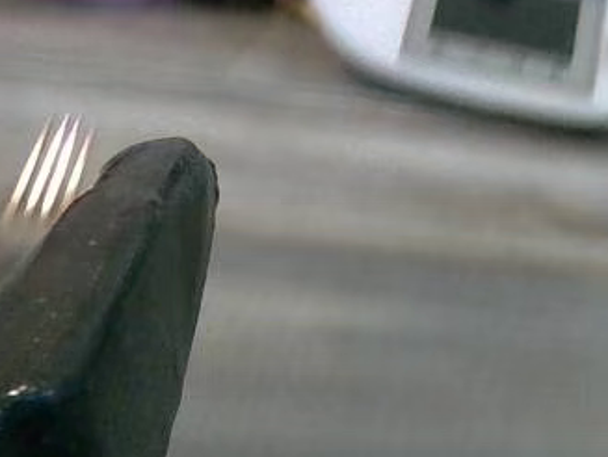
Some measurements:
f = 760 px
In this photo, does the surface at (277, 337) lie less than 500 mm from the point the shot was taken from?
Yep
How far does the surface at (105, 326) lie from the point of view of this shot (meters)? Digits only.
0.063
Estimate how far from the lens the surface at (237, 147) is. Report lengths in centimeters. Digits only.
37.7
